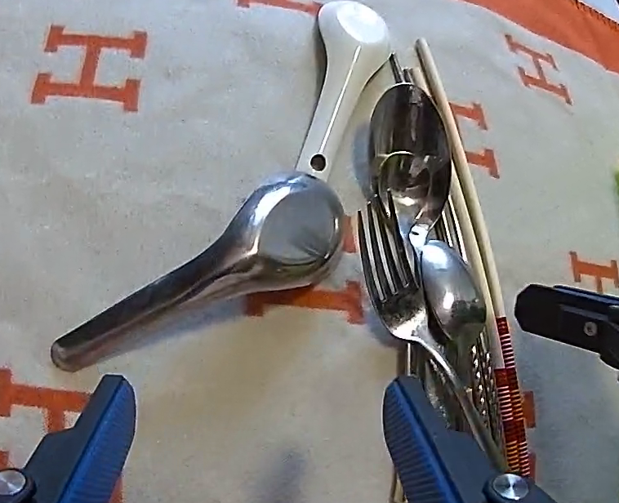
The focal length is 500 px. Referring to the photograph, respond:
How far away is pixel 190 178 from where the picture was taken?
0.187 m

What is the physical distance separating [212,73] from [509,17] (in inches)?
8.69

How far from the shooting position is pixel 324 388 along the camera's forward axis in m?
0.178

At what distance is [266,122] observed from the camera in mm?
206

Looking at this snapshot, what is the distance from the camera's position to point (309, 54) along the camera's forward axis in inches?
8.92

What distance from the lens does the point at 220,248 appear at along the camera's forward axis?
0.157m

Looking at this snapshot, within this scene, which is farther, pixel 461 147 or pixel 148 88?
pixel 461 147

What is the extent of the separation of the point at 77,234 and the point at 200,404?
74 mm

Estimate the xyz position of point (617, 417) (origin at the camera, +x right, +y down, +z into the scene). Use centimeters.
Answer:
(17.0, 8.8, 22.5)

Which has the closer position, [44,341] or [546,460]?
[44,341]

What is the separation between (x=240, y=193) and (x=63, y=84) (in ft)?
0.290

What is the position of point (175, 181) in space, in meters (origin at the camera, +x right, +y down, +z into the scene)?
(-0.050, -0.027, 0.184)

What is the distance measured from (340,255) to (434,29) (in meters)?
0.160

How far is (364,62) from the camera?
0.709ft

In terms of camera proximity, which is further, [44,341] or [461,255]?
[461,255]

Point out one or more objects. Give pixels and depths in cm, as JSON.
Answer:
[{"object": "steel ladle", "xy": [224, 269], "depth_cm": 15.5}]

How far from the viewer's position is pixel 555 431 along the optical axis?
208mm

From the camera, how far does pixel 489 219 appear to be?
0.231m
